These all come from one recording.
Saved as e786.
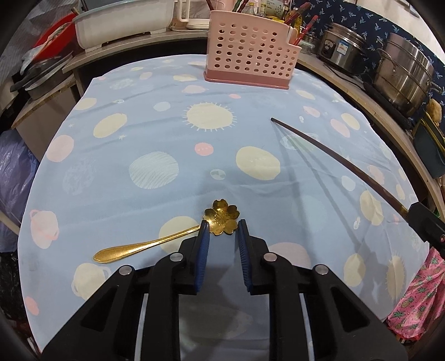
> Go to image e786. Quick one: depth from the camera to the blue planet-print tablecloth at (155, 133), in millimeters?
Roughly 183 millimeters from the viewpoint.
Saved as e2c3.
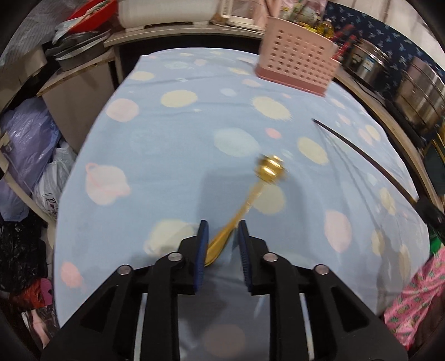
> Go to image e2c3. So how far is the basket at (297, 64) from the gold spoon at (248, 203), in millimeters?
It's about 327 millimeters.
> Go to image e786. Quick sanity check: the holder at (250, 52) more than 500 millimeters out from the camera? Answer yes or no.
no
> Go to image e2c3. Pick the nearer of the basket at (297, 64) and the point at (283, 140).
The point at (283, 140) is closest.
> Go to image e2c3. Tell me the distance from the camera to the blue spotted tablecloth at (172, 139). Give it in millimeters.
Close to 172 millimeters.
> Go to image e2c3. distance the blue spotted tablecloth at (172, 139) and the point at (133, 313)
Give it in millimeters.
Roughly 160 millimeters in a straight line.
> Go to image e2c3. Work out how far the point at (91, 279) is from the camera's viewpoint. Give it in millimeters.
About 83 millimeters from the camera.
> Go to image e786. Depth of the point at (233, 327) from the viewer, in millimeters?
It's about 85 millimeters away.
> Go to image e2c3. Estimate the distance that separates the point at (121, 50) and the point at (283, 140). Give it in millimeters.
~611 millimeters
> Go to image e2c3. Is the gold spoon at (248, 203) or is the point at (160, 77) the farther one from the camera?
The point at (160, 77) is the farther one.
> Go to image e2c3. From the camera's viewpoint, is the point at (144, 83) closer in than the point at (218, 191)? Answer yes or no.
no
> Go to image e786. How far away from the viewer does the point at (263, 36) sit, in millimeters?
Estimated at 219 millimeters.
